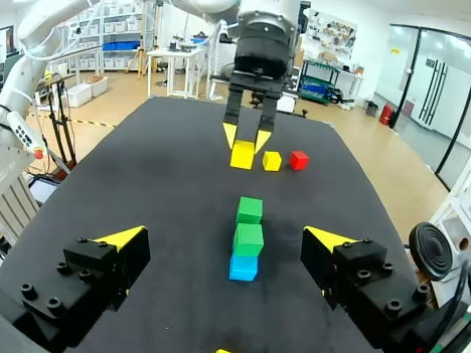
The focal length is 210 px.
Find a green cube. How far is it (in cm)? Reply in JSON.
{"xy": [248, 238], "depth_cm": 23.0}
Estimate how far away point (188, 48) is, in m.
2.354
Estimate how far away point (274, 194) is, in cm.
38.9
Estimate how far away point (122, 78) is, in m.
3.459
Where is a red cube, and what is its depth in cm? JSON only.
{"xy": [299, 160], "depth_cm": 45.5}
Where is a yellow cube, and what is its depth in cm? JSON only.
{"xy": [272, 160], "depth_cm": 44.0}
